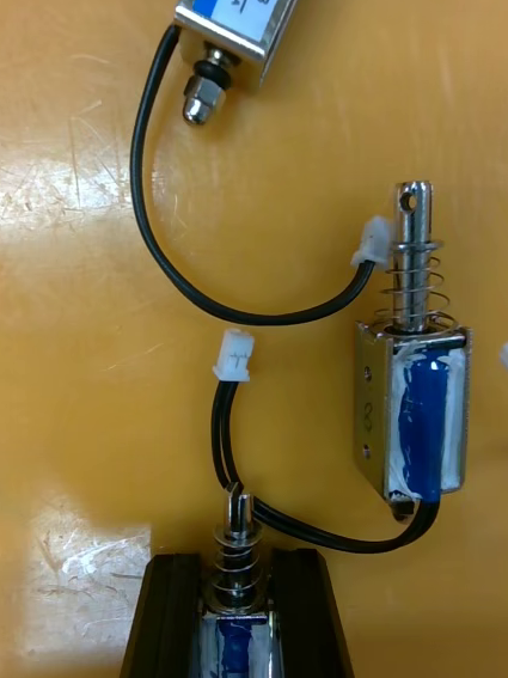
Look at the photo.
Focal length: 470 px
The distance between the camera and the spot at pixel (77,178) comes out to 7.9 centimeters.
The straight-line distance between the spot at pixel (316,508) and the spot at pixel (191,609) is 3.1 centimeters.
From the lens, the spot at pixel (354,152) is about 8.2 centimeters away.
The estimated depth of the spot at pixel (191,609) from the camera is 8.2 centimeters.
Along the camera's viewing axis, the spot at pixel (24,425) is 8.9 centimeters out.
